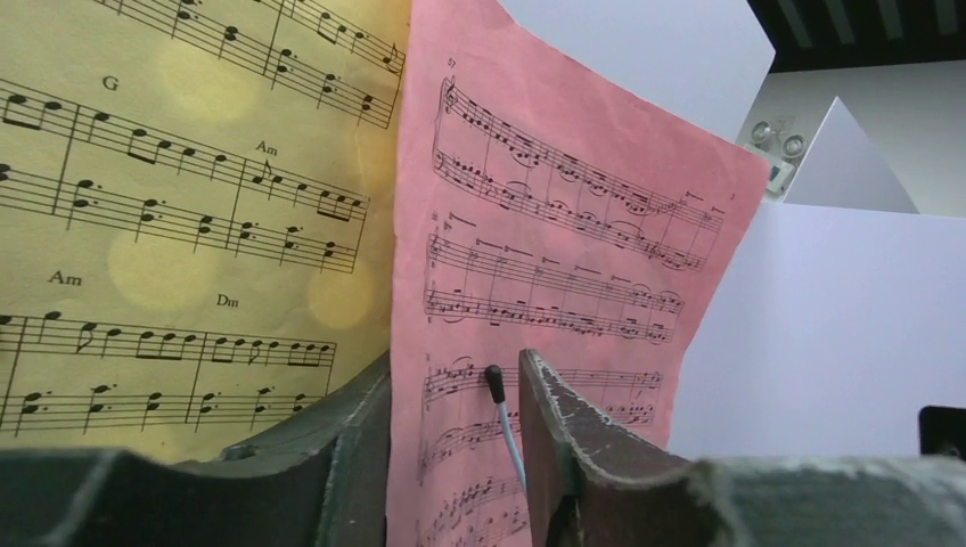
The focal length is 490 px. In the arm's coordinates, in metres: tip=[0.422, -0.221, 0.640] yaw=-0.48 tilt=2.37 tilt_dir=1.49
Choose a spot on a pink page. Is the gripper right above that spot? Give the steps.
Pink page: at (578, 202)
Going straight down, the gripper lands at: (464, 356)
Offset right in the picture: about 0.017 m
Offset up in the picture: about 0.027 m
Picture right, in the arm's axes = (cos(yaw), sin(yaw)) = (cos(-0.48), sin(-0.48)) = (0.887, -0.462)
Picture up, in the arm's axes = (-sin(yaw), cos(yaw)) = (0.462, 0.887)
Move = offset right * picture right + offset up * picture up = 0.017 * (0.887, -0.462) + 0.027 * (0.462, 0.887) = (0.028, 0.016) m
Target = tip + move = (0.422, -0.221) + (0.028, 0.016) = (0.450, -0.205) m
Length of the move = sqrt(0.028^2 + 0.016^2) = 0.032 m
Lined up (within 0.02 m)? 0.032 >= 0.02, so no
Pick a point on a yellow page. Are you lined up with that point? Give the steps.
Yellow page: at (203, 111)
Going straight down, the gripper lands at: (464, 356)
Offset right in the picture: about -0.075 m
Offset up in the picture: about -0.041 m (measured parallel to the ground, though from here the point appears above the landing spot)
Picture right, in the arm's axes = (cos(yaw), sin(yaw)) = (cos(-0.48), sin(-0.48)) = (0.887, -0.462)
Picture up, in the arm's axes = (-sin(yaw), cos(yaw)) = (0.462, 0.887)
Move = offset right * picture right + offset up * picture up = -0.075 * (0.887, -0.462) + (-0.041) * (0.462, 0.887) = (-0.085, -0.002) m
Target = tip + move = (0.422, -0.221) + (-0.085, -0.002) = (0.337, -0.223) m
Length of the move = sqrt((-0.085)^2 + (-0.002)^2) = 0.085 m
Lined up (within 0.02 m)? 0.085 >= 0.02, so no
